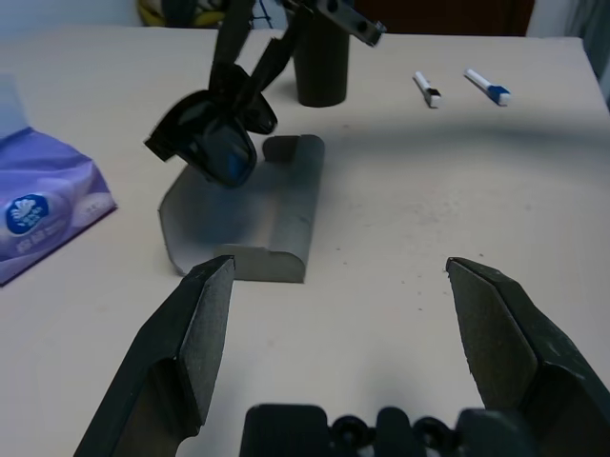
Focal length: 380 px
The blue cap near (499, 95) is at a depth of 40.4 cm.
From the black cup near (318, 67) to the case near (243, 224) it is 22.8 cm.
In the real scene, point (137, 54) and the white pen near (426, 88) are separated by 55.8 cm, point to point.
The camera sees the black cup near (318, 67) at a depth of 40.6 cm.
